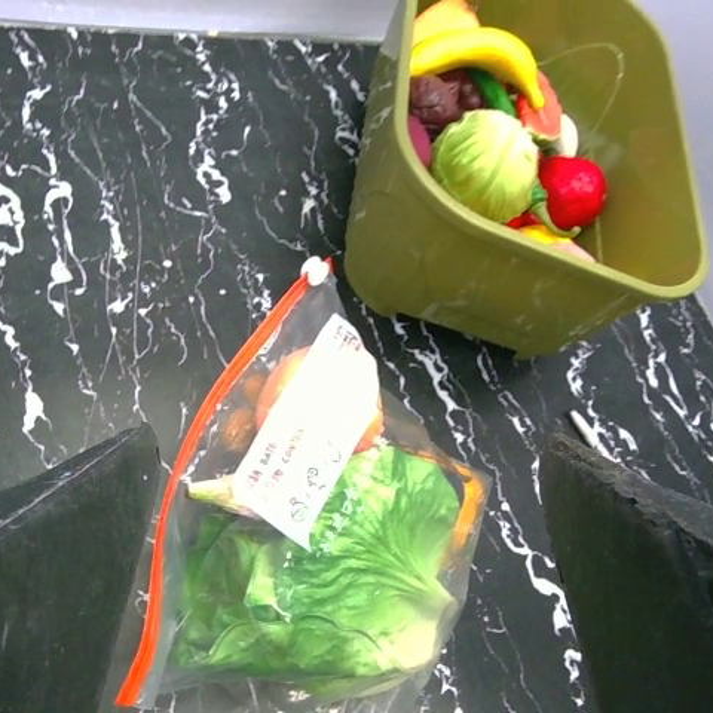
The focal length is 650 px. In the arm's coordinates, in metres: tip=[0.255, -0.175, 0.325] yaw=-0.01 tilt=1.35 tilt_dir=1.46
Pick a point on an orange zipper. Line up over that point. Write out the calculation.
Orange zipper: at (153, 630)
Going straight down, the gripper lands at: (183, 576)
Error right in the picture ≈ -0.016 m
Error up in the picture ≈ -0.030 m
Picture right, in the arm's axes = (cos(yaw), sin(yaw)) = (cos(-0.01), sin(-0.01)) = (1.000, -0.010)
Picture up, in the arm's axes = (-sin(yaw), cos(yaw)) = (0.010, 1.000)
Move = error right × picture right + error up × picture up = -0.016 × (1.000, -0.010) + (-0.030) × (0.010, 1.000) = (-0.016, -0.030) m
New position = tip + move = (0.255, -0.175) + (-0.016, -0.030) = (0.239, -0.205) m
Length of the move = √((-0.016)² + (-0.030)²) = 0.034 m
Already lined up (within 0.02 m)? 0.034 ≥ 0.02, so no
